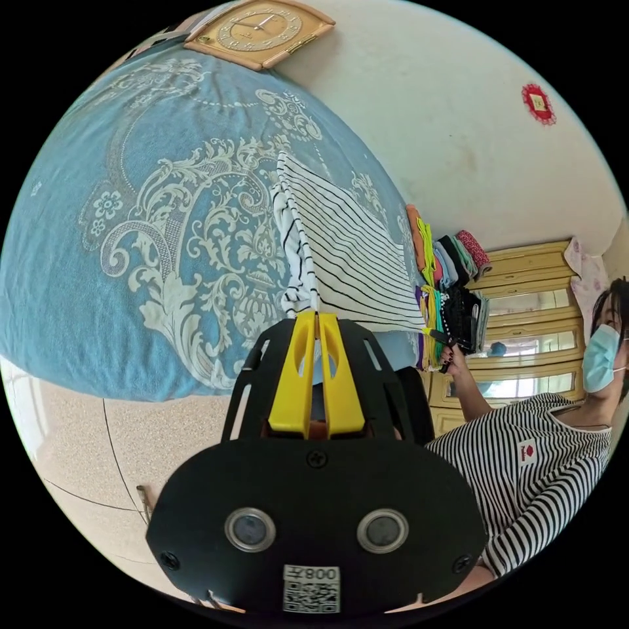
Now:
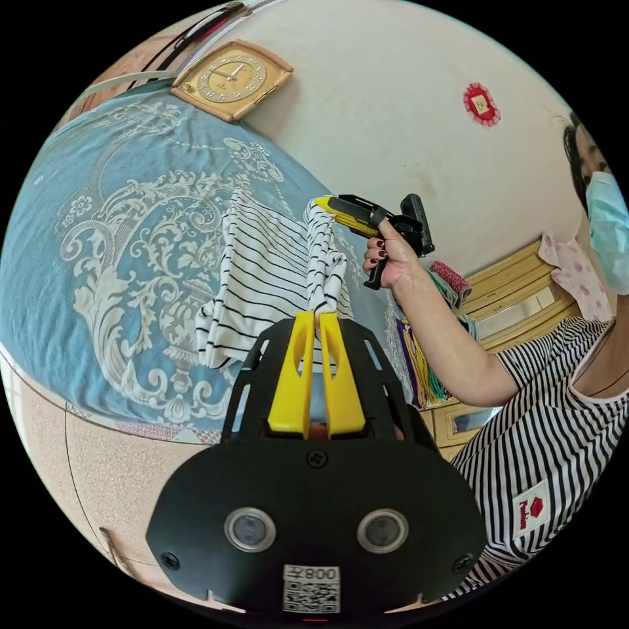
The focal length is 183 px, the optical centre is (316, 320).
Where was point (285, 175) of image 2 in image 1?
[322, 130]
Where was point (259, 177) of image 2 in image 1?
[298, 136]
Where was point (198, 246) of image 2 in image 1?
[253, 234]
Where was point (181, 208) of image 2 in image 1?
[227, 189]
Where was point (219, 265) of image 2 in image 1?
[277, 251]
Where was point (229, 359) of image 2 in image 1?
hidden
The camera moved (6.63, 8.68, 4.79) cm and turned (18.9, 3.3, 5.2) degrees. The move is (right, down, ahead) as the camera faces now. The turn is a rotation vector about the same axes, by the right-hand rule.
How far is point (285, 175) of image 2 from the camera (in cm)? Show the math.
In image 1: (322, 130)
Lens distortion: too large to triangulate
Depth ≈ 62.2 cm
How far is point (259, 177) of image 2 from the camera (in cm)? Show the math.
In image 1: (298, 136)
Lens distortion: too large to triangulate
Depth ≈ 48.5 cm
